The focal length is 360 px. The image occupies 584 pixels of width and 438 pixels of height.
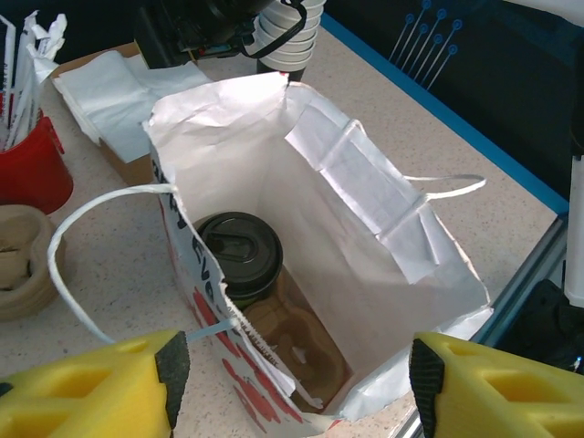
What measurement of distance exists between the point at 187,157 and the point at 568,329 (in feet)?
1.477

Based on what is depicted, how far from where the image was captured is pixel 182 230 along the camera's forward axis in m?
0.202

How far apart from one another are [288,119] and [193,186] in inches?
3.95

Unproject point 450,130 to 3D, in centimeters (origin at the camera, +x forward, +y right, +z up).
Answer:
(68.9, 30.9, 17.2)

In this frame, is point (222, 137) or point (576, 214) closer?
point (222, 137)

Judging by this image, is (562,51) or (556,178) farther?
(556,178)

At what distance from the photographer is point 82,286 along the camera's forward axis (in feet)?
1.332

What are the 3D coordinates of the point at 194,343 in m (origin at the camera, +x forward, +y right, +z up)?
(0.397, -0.109, -0.140)

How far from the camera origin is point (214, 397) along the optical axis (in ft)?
1.224

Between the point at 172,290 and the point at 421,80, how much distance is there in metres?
0.655

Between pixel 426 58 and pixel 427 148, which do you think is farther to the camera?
pixel 426 58

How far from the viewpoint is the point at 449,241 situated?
218 millimetres

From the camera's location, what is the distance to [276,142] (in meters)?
0.309

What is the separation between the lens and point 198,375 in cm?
38.1

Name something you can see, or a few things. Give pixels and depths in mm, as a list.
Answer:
- open bag (365, 237): 270 mm
- coffee (239, 251): 331 mm

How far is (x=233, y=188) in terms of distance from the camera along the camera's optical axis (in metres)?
0.349

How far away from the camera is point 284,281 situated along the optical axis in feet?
1.336

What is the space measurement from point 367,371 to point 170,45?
0.382m
